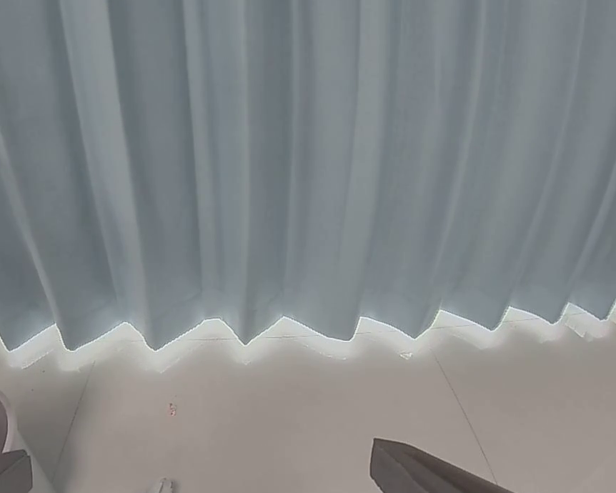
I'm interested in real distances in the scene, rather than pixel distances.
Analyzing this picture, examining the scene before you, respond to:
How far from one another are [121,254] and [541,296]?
42.73 inches

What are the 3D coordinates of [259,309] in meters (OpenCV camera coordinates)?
(-0.116, 0.154, 0.895)

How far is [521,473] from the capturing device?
0.666 metres

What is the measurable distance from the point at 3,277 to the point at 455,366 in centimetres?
119.5

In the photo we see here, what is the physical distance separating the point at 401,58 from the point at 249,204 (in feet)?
1.276

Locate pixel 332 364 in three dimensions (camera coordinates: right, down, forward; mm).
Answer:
(69, 291, 919)

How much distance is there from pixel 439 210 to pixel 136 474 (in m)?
0.834

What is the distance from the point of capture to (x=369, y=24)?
0.580m

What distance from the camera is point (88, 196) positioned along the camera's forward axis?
2.289ft

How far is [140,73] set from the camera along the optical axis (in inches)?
21.87

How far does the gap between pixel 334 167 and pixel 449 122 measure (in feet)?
0.809

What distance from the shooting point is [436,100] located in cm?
69.6

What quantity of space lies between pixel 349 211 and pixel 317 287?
0.232 m

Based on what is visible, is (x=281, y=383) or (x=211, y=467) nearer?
(x=211, y=467)

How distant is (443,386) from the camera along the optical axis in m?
0.881

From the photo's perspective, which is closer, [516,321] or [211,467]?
[211,467]

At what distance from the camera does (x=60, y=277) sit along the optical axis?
0.708m

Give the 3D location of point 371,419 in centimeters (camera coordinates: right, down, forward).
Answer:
(15.2, 36.8, 77.1)

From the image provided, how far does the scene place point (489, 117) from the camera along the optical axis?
2.304 feet

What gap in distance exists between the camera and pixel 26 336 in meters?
0.819
